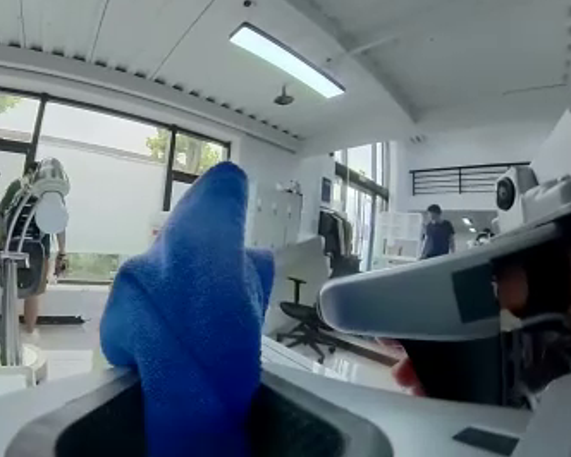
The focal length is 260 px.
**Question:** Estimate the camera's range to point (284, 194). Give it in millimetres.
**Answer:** 3678

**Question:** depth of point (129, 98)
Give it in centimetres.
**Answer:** 245.9

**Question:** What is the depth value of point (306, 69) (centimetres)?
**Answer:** 202.9

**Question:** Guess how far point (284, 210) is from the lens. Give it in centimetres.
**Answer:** 367.8

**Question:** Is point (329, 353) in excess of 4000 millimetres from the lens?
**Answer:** no

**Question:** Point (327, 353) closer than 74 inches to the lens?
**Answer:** no

